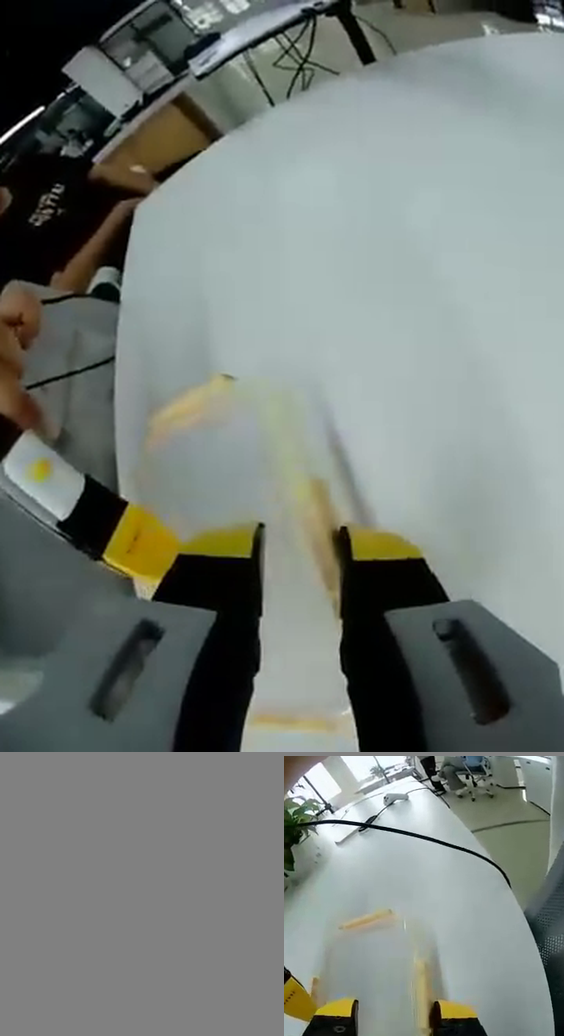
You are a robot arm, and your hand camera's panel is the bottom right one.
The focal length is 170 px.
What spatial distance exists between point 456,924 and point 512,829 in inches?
74.62

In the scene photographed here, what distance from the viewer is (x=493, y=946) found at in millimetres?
177

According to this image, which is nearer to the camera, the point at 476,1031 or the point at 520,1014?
the point at 476,1031

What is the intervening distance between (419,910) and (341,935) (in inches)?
5.53

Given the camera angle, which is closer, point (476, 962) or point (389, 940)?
point (476, 962)

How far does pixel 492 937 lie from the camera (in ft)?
0.605

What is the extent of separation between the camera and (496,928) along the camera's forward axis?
190 mm

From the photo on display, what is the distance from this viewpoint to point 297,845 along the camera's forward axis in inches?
17.56

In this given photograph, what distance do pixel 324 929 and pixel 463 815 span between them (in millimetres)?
2245

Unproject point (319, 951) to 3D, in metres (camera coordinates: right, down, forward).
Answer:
(-0.185, 0.095, 0.251)

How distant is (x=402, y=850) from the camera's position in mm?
373

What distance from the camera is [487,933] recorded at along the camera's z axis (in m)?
0.190

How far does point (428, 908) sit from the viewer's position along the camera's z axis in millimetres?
241

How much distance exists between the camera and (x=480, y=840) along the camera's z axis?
161.2 centimetres

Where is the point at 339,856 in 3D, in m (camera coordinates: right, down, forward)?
(-0.262, -0.134, 0.489)

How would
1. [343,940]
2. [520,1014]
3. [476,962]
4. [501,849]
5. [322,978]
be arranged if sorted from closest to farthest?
1. [520,1014]
2. [476,962]
3. [322,978]
4. [343,940]
5. [501,849]

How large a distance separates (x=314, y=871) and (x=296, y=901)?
0.464 ft

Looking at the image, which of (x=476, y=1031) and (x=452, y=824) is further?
(x=452, y=824)

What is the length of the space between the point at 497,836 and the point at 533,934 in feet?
5.573

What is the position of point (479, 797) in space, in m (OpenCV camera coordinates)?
(0.994, -1.684, 2.423)

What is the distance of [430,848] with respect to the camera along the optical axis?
341mm

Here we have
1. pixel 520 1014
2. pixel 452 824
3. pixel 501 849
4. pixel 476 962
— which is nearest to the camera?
pixel 520 1014

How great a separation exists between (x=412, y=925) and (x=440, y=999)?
0.352ft
